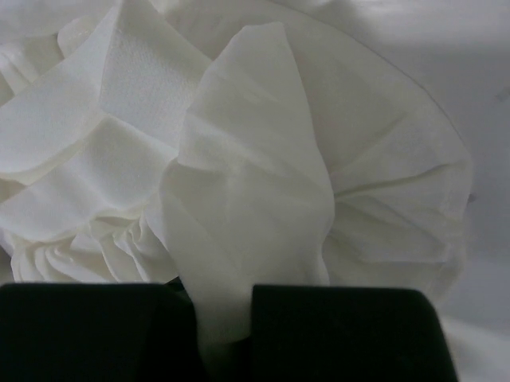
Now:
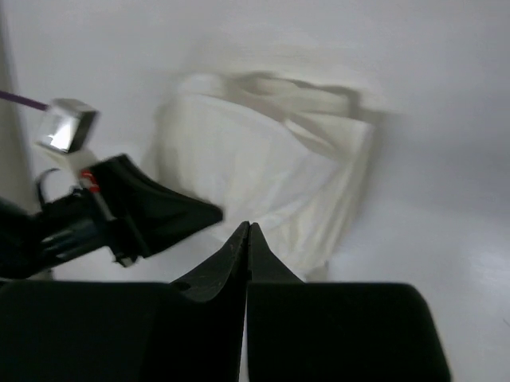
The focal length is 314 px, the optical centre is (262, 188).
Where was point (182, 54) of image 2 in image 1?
out of view
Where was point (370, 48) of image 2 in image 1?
out of view
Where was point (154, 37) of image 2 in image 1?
out of view
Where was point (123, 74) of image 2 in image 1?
out of view
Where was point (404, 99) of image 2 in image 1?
out of view
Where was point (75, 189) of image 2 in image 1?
out of view
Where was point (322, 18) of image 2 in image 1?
out of view
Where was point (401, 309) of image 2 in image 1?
on the gripper
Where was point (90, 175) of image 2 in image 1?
moved
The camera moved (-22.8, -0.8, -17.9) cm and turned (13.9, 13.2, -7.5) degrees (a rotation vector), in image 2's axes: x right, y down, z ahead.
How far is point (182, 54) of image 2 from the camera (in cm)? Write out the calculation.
Same point in image 1: out of view, so can't triangulate
Estimated depth ≈ 36.3 cm
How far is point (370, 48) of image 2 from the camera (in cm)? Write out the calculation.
Same point in image 1: out of view, so can't triangulate
Estimated depth ≈ 29.1 cm
